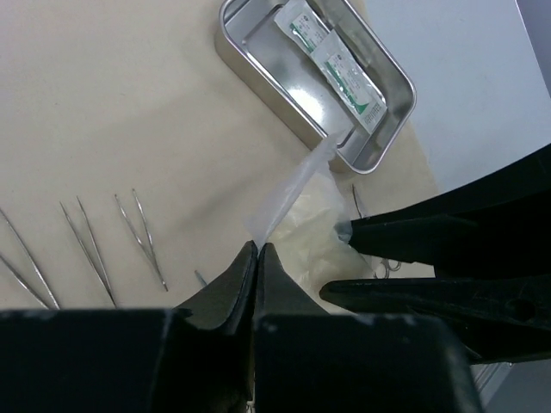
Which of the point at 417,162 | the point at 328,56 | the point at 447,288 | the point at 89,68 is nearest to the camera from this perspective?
the point at 447,288

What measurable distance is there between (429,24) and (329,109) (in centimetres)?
25.6

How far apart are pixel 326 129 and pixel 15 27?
0.322m

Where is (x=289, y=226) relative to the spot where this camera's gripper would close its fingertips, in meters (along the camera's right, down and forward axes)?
(0.013, -0.009, 0.011)

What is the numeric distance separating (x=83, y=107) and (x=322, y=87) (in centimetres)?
27.0

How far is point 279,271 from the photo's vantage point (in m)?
0.107

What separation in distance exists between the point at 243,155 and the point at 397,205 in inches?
9.05

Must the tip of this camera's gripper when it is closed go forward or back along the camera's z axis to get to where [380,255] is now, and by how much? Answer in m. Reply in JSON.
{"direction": "forward", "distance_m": 0.035}

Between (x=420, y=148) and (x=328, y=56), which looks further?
(x=420, y=148)

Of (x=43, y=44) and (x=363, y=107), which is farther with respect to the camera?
(x=363, y=107)

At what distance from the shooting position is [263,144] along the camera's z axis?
0.383 meters

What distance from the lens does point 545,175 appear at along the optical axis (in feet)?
0.462

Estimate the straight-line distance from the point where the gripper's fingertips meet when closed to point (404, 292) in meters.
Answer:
0.067

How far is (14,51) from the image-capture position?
28.6 cm

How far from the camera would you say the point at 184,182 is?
34.2 centimetres

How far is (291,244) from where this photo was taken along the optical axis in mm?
161

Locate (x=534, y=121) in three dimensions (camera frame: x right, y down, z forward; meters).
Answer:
(0.494, -0.168, 0.634)

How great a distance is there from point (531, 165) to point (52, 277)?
343 millimetres

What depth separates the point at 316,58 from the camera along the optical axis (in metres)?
0.419

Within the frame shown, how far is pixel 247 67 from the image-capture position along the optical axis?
347 millimetres

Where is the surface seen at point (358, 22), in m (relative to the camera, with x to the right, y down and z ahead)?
(0.103, -0.228, 0.408)

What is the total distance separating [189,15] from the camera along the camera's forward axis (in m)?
0.355

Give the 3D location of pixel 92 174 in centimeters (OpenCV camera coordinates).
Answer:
(-16.5, -3.3, 30.6)

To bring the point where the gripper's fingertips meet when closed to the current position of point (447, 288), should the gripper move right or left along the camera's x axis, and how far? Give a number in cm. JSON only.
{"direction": "right", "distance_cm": 7.9}

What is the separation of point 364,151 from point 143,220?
28.1 cm

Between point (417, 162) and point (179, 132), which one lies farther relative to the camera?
point (417, 162)

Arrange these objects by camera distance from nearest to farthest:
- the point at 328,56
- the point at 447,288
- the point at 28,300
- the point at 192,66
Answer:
1. the point at 447,288
2. the point at 28,300
3. the point at 192,66
4. the point at 328,56
